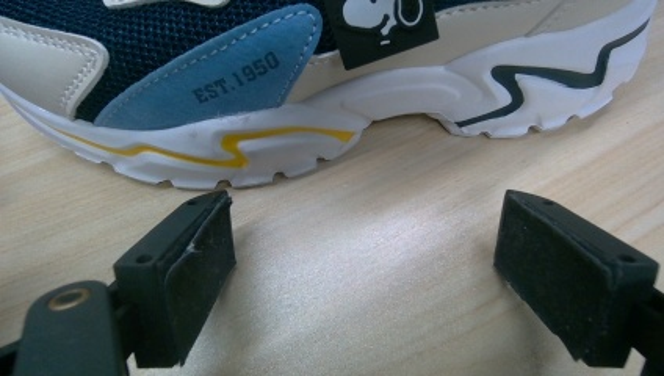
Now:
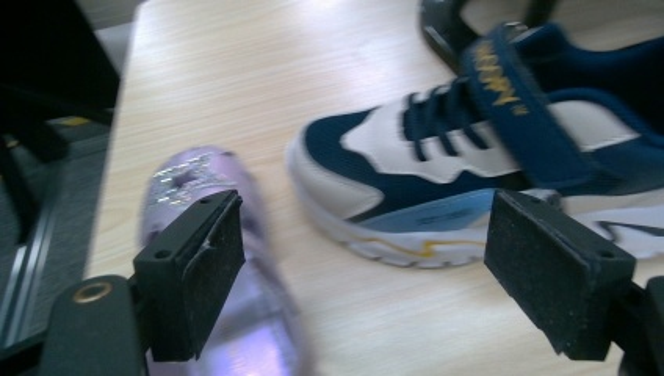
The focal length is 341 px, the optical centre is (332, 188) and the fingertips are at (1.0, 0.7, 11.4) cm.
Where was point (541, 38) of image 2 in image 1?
out of view
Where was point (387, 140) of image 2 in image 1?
out of view
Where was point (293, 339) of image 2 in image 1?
out of view
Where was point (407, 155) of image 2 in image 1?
out of view
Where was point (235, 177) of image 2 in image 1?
out of view
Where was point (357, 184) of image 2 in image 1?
[56, 35]
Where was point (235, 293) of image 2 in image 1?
out of view
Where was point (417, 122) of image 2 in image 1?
out of view
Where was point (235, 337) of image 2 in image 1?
out of view
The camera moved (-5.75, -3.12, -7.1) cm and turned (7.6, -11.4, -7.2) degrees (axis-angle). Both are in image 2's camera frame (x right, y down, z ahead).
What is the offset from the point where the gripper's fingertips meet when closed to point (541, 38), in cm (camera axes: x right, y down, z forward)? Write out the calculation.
Same point in image 1: out of view, so can't triangulate
Depth ≈ 15.2 cm
Right of the camera = (x - centre x) · depth / focal length = (541 - 332) · 15.2 / 341 = 9.3 cm
Down from the camera = (y - centre y) · depth / focal length = (38 - 188) · 15.2 / 341 = -6.7 cm
From the fingertips = (right, down, depth) - fingertips = (9.3, -6.7, 15.2) - (1.0, 0.7, 11.4) = (8.3, -7.4, 3.8) cm
Would the fingertips close on that exact spot? no
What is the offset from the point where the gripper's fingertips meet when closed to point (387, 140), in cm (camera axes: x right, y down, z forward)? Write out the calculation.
Same point in image 1: out of view, so can't triangulate
Depth ≈ 17.7 cm
Right of the camera = (x - centre x) · depth / focal length = (387 - 332) · 17.7 / 341 = 2.9 cm
Down from the camera = (y - centre y) · depth / focal length = (140 - 188) · 17.7 / 341 = -2.5 cm
From the fingertips = (right, down, depth) - fingertips = (2.9, -2.5, 17.7) - (1.0, 0.7, 11.4) = (1.9, -3.2, 6.3) cm
Would the fingertips close on that exact spot? no
